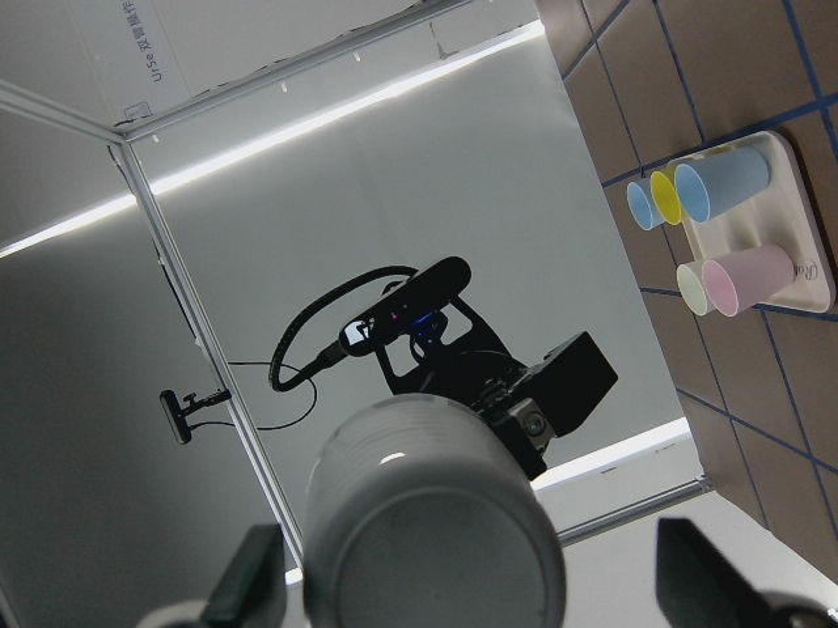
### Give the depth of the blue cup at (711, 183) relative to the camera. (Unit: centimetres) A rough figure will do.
71

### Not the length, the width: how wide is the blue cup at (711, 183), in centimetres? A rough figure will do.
6

